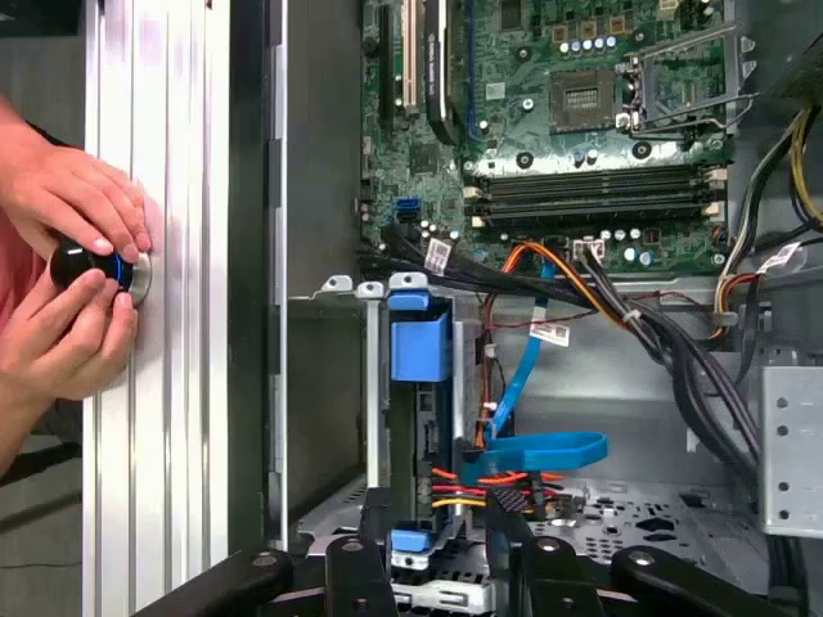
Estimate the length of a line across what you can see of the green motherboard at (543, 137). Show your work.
Physical span ≈ 24.1 cm
Edge pixels: (364, 137), (731, 137)
Span in the image = 731 - 364 = 367 px
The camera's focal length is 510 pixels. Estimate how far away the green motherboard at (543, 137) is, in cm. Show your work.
Distance = focal length · physical span / span in the image = 510 · 24.1 / 367 = 33.5 cm
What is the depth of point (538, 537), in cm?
11.7
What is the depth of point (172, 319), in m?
0.401
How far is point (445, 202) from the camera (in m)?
0.357
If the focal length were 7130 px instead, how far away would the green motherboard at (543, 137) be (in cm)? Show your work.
Distance = focal length · physical span / span in the image = 7130 · 24.1 / 367 = 468.2 cm
